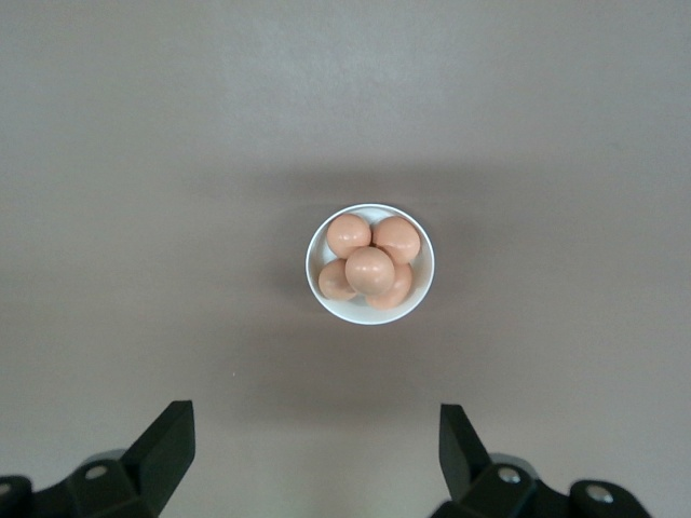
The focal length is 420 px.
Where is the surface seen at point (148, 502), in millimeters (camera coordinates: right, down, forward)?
(-56, 68, 116)

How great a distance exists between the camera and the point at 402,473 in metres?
0.530

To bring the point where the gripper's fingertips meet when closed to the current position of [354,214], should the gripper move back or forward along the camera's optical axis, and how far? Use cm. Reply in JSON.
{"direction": "forward", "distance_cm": 22.6}

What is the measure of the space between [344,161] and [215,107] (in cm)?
13.1

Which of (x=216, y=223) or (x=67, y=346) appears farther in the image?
(x=67, y=346)

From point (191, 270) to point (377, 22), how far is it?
303 mm

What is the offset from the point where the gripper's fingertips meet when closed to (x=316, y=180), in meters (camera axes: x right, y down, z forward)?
(-0.020, -0.138, 0.247)

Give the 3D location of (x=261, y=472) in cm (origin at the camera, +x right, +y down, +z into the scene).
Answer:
(-11.1, 27.2, 53.4)

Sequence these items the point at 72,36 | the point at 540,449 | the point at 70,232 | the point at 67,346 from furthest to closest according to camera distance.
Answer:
the point at 540,449
the point at 67,346
the point at 70,232
the point at 72,36

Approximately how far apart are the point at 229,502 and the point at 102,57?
0.541 meters

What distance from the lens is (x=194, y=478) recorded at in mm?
540

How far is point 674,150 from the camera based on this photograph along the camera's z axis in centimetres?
39.6

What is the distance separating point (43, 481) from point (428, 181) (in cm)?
61.8

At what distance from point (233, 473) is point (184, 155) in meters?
0.398

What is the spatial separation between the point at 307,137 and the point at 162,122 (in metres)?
0.138

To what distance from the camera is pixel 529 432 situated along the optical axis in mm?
505

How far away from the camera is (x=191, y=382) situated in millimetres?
490

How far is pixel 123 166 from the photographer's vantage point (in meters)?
0.409

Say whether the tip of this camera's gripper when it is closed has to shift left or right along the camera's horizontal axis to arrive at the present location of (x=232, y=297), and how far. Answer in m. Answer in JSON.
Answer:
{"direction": "left", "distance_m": 0.115}

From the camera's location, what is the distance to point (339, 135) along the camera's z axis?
0.397 metres

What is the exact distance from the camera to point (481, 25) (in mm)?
364

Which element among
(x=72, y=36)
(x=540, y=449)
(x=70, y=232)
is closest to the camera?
(x=72, y=36)

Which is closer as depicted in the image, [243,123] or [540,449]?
[243,123]

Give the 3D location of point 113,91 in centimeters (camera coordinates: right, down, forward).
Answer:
(-21.9, -15.8, 38.6)

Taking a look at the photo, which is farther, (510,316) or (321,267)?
(510,316)

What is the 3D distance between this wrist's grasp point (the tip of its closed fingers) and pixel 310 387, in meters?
0.340

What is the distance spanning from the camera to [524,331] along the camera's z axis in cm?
46.2
